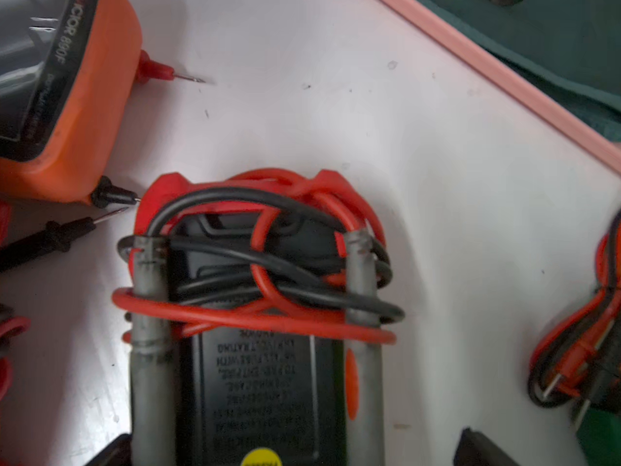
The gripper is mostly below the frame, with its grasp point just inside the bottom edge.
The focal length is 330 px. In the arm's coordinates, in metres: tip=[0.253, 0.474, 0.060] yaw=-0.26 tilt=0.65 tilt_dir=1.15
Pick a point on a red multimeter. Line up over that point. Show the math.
Red multimeter: pixel (259, 377)
Going straight down, the gripper lands at: (299, 449)
Gap right in the image ≈ -0.012 m
Gap up in the image ≈ 0.019 m
Image right, in the arm's axes = (cos(yaw), sin(yaw)) = (cos(-0.26), sin(-0.26)) = (0.966, -0.257)
Image up, in the arm's axes = (-sin(yaw), cos(yaw)) = (0.257, 0.966)
Move = gap right × image right + gap up × image up = -0.012 × (0.966, -0.257) + 0.019 × (0.257, 0.966) = (-0.007, 0.021) m
Target = tip + move = (0.253, 0.474) + (-0.007, 0.021) = (0.246, 0.495) m
Distance to move = √((-0.007)² + 0.021²) = 0.022 m
Lined up already (within 0.02 m)? 0.022 ≥ 0.02, so no
